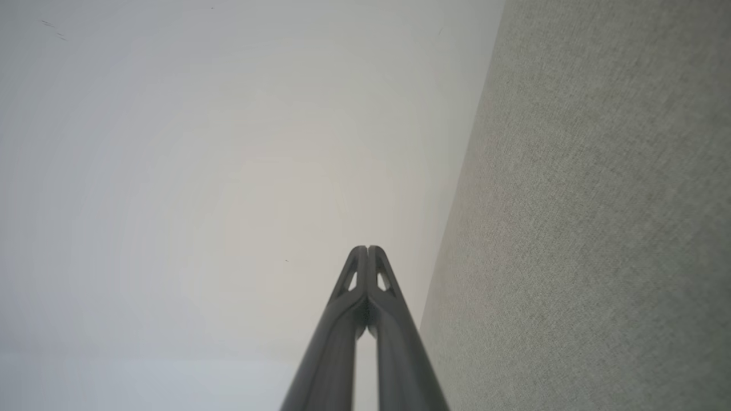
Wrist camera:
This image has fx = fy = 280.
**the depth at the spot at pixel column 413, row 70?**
474mm or so.

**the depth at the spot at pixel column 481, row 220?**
277mm or so.

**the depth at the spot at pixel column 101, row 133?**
475mm or so.

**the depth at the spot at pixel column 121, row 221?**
564mm or so.

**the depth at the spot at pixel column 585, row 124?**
150mm or so.

